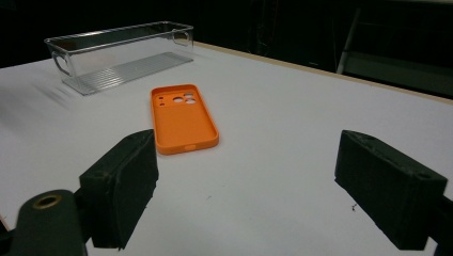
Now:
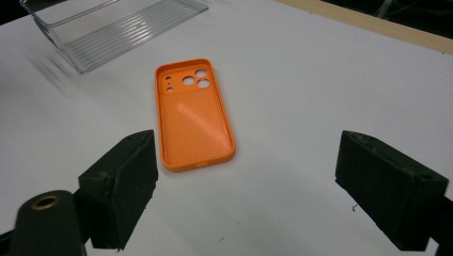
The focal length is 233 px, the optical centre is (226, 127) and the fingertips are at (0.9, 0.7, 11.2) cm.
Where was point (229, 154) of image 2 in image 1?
[213, 139]
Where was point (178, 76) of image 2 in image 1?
[170, 96]
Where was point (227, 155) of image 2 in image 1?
[211, 139]
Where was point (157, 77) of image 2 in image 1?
[152, 96]
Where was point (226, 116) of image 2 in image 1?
[211, 119]
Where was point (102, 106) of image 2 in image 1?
[101, 116]
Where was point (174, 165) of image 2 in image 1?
[166, 146]
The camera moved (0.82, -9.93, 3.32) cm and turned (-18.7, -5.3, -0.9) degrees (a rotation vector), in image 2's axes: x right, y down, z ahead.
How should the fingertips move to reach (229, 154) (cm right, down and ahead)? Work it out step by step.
In image 1: (213, 139)
Lens distortion: small
Without the rotation = (213, 139) rotated by (18.7, 5.3, 0.9) degrees = (235, 61)
Disparity in y = 61 − 154 = -93 px
Pixels from centre = 61 − 127 = -66 px
Depth = (focal length × move down − pixels from centre × move ahead) / disparity = (233 × (-9.93) − (-66) × 3.32) / (-93) = (-2313.69 − (-219.12)) / (-93) = -2094.57 / (-93) = 22.5 cm
Right of the camera = (x − centre x) × depth / focal length = (229 − 226) × 22.5 / 233 = 0.3 cm
Down from the camera = (y − centre y) × depth / focal length = (154 − 127) × 22.5 / 233 = 2.6 cm
Offset = (right, down, depth) − fingertips = (0.3, 2.6, 22.5) − (0.9, 0.7, 11.2) = (-0.6, 1.9, 11.3) cm
If I closed now, would that point be between the fingertips? no
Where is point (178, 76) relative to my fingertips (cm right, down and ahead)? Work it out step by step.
In image 1: (170, 96)
Lens distortion: small
Without the rotation = (170, 96) rotated by (18.7, 5.3, 0.9) degrees = (189, 13)
Disparity in y = 13 − 76 = -63 px
Pixels from centre = 13 − 127 = -114 px
Depth = (focal length × move down − pixels from centre × move ahead) / disparity = (233 × (-9.93) − (-114) × 3.32) / (-63) = (-2313.69 − (-378.48)) / (-63) = -1935.21 / (-63) = 30.7 cm
Right of the camera = (x − centre x) × depth / focal length = (178 − 226) × 30.7 / 233 = -6.3 cm
Down from the camera = (y − centre y) × depth / focal length = (76 − 127) × 30.7 / 233 = -6.7 cm
Offset = (right, down, depth) − fingertips = (-6.3, -6.7, 30.7) − (0.9, 0.7, 11.2) = (-7.2, -7.4, 19.5) cm
If I closed now, would that point be between the fingertips? no
